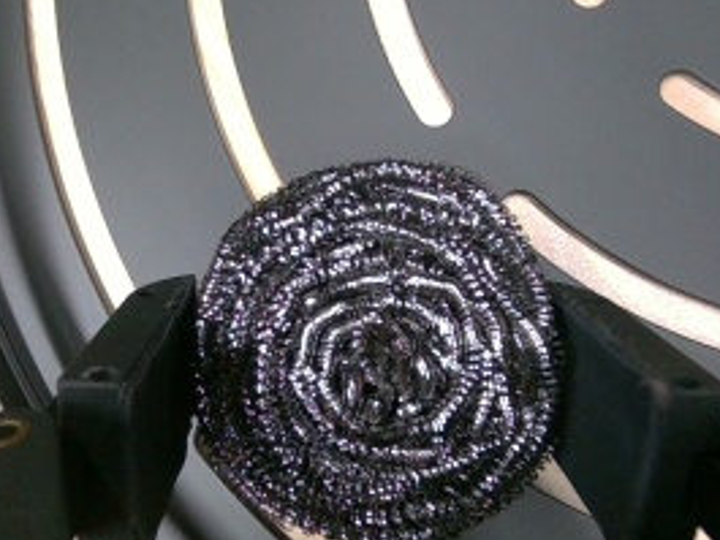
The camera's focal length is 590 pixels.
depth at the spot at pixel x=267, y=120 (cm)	13.0
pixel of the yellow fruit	yellow fruit not visible
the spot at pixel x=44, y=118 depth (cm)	13.2
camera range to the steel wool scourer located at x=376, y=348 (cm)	6.9
